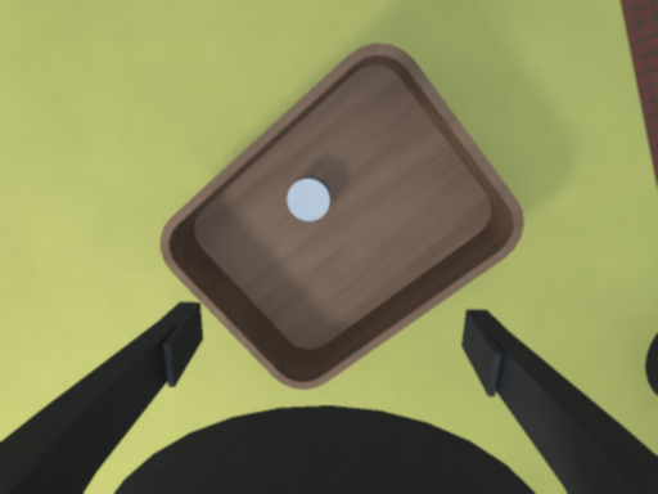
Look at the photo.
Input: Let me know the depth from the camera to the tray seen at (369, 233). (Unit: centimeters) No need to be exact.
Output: 27 cm
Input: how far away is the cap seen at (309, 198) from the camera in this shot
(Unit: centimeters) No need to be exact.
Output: 25 cm
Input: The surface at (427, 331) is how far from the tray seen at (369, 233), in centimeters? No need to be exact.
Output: 8 cm
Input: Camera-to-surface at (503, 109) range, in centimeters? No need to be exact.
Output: 25 cm
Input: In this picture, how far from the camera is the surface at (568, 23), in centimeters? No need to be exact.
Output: 24 cm
